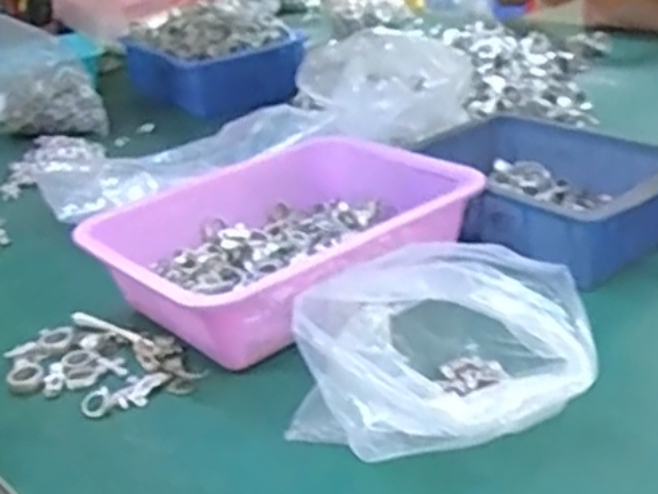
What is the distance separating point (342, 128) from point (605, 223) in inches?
11.74

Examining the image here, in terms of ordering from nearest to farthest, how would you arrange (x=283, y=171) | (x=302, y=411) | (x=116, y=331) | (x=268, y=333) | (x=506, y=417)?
(x=506, y=417) → (x=302, y=411) → (x=268, y=333) → (x=116, y=331) → (x=283, y=171)

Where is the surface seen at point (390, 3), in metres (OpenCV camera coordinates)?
(0.117, -0.462, 1.629)

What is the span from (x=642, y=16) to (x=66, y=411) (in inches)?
41.37

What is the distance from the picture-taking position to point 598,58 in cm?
127.4

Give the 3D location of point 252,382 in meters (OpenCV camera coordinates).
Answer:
(-0.055, 0.098, 0.624)

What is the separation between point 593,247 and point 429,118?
247 mm

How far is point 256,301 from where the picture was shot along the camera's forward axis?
2.005ft

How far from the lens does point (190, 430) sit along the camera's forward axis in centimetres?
59.3

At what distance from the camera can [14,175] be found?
1082mm

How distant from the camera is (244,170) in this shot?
2.696 ft

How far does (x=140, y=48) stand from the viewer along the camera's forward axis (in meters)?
1.384

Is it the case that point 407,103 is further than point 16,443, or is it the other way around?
point 407,103

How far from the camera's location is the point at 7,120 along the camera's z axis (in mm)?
1231

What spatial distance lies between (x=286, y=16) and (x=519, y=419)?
1.443 m

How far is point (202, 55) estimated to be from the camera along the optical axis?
1.246 meters

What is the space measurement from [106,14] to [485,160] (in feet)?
2.974

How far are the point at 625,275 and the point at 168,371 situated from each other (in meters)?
0.382

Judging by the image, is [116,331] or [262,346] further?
[116,331]

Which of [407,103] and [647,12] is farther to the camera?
[647,12]

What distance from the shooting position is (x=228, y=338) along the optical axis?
0.610 m

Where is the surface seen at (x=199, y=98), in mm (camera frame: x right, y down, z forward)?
(-190, -218, 1266)

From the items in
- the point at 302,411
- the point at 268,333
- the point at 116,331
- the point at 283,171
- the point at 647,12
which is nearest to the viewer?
the point at 302,411
